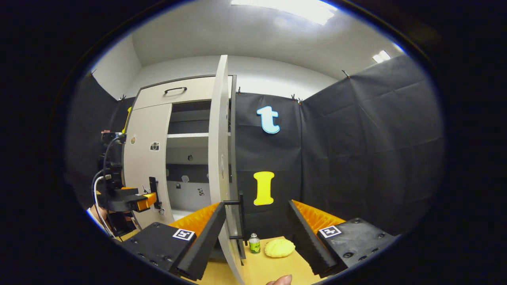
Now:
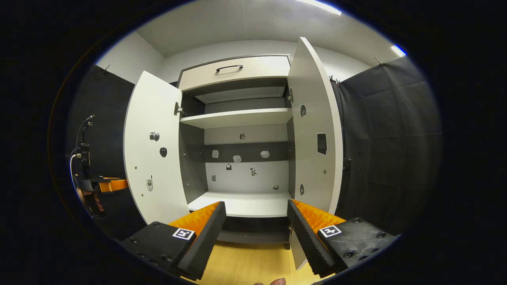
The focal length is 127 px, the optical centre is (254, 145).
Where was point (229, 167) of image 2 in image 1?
[178, 186]
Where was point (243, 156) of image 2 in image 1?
[191, 177]
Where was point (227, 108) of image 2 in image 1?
[178, 128]
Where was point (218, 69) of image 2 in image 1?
[166, 91]
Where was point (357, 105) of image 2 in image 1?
[316, 124]
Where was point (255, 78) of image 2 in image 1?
[196, 101]
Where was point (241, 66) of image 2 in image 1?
[185, 88]
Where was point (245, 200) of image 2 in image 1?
hidden
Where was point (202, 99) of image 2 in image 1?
hidden
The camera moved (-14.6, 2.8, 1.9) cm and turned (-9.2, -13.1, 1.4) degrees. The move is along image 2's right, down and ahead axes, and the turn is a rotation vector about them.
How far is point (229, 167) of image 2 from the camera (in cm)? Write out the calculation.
Match in image 1: (178, 186)
Lens distortion: too large to triangulate
Depth by eye ≈ 75.0 cm
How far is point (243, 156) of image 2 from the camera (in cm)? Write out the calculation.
Match in image 1: (191, 177)
Lens distortion: too large to triangulate
Depth by eye ≈ 74.8 cm
